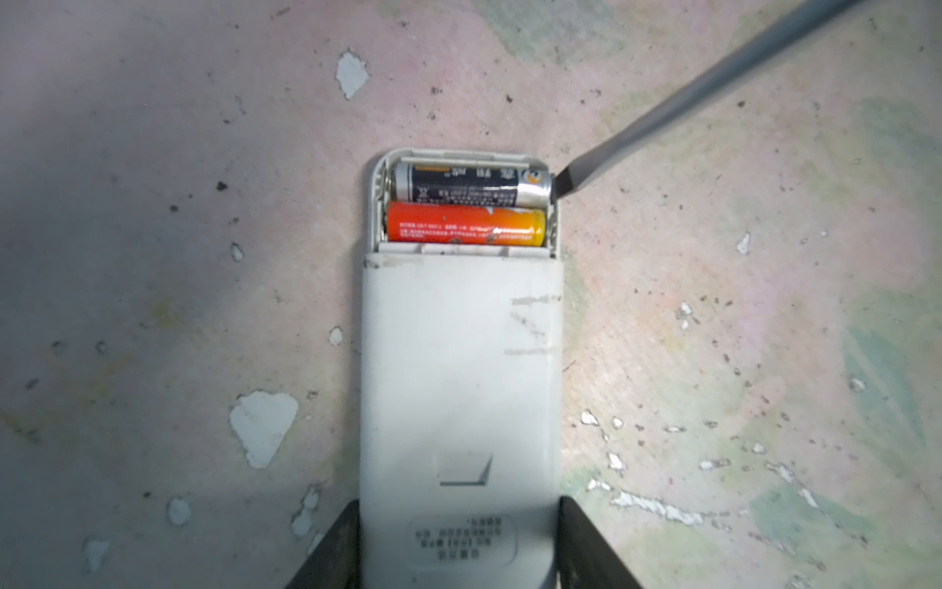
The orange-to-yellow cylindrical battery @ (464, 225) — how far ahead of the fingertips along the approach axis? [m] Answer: 0.029 metres from the fingertips.
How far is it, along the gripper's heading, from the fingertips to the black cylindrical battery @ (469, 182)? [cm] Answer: 3.9 centimetres or so.
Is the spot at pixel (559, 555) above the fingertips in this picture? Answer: No.
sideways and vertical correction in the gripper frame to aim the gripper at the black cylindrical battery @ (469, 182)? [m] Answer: It's 0.004 metres right and 0.079 metres up.
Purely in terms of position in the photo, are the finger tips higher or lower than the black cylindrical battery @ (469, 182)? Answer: In the photo, the finger tips appear lower than the black cylindrical battery @ (469, 182).
